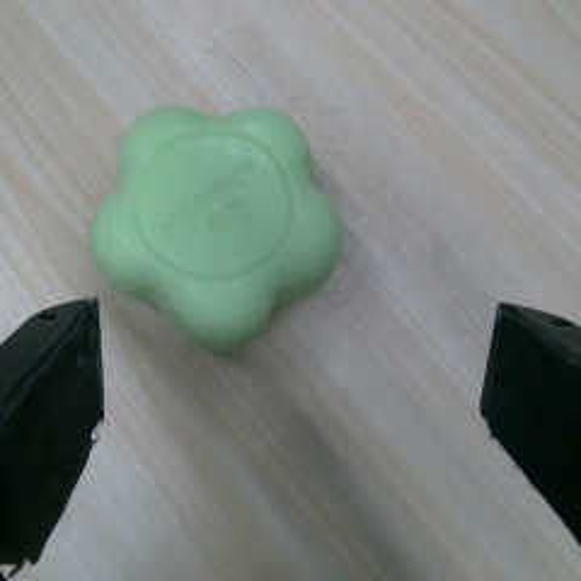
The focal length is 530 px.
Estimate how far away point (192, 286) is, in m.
0.124
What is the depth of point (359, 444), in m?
0.154
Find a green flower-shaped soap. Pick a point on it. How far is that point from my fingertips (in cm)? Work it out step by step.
Where the fingertips would meet: at (282, 330), depth ~ 11.2 cm
Green flower-shaped soap: at (219, 233), depth ~ 12.6 cm
Ahead = object depth - fingertip depth = 12.6 - 11.2 = 1.4 cm
Right of the fingertips ~ -1.4 cm
Down from the fingertips ~ -2.2 cm
Straight-line distance = sqrt(ahead**2 + right**2 + down**2) = sqrt(1.4**2 + (-1.4)**2 + (-2.2)**2) = 3.0 cm
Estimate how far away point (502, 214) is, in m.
0.168
